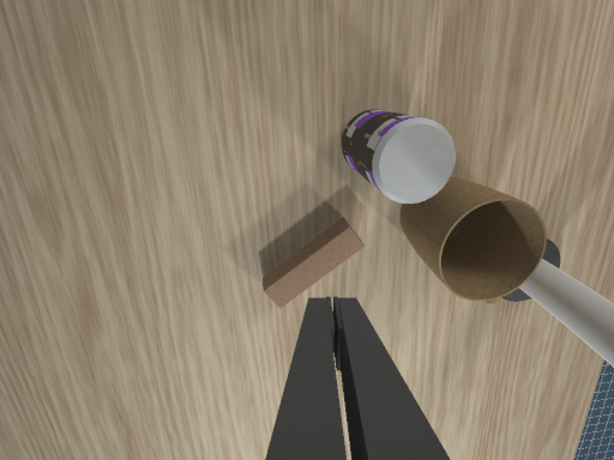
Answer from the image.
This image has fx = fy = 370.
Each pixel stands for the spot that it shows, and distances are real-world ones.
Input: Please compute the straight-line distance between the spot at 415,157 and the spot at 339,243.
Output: around 5.7 inches
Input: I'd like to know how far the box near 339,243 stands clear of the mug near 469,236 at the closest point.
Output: around 1.9 inches
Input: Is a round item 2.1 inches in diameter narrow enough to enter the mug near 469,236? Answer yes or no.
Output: yes
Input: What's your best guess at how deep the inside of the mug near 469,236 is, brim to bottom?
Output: around 4.4 inches
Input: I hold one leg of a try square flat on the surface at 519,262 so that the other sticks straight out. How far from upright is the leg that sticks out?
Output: around 90°
